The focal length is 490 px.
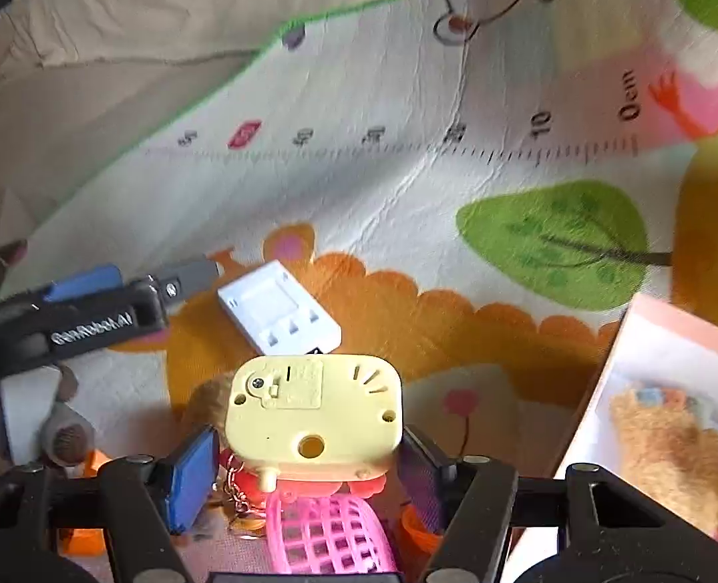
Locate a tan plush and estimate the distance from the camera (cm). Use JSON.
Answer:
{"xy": [666, 448], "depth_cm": 22.5}

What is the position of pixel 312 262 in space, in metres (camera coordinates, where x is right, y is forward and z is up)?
(-0.034, 0.367, 0.021)

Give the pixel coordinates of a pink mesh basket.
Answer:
[332,538]

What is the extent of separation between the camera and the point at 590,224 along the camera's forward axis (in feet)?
1.238

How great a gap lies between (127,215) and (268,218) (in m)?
0.271

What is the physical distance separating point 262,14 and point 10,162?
0.638 m

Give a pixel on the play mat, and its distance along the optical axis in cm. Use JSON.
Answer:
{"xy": [433, 187], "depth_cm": 44.0}

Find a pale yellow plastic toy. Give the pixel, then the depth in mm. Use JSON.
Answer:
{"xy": [316, 411], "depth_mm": 126}

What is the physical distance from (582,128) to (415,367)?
10.99 inches

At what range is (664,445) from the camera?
0.226 meters

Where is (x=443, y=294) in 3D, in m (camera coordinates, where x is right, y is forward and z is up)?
(0.058, 0.341, -0.002)

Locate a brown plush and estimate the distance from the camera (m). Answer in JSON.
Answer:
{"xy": [202, 401], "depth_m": 0.257}

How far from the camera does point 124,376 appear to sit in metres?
0.301

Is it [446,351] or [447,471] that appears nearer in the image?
[447,471]

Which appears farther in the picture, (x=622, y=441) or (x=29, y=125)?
(x=29, y=125)

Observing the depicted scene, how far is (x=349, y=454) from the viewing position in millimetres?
119

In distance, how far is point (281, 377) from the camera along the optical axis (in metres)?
0.132

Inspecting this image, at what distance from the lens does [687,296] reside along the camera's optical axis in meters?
0.305

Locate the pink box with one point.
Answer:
(626, 348)

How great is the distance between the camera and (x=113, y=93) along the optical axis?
39.28 inches

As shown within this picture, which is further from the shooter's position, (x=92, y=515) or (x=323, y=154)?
(x=323, y=154)

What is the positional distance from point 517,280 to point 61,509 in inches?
12.87

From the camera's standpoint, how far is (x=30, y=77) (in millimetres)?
1236
